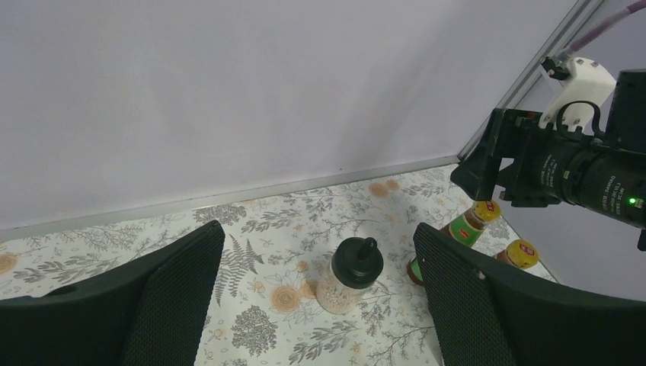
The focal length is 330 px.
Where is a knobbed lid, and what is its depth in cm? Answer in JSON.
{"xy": [357, 259], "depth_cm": 40.3}
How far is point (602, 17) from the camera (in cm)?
55.3
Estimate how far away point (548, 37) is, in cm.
60.5
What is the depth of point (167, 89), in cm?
38.0
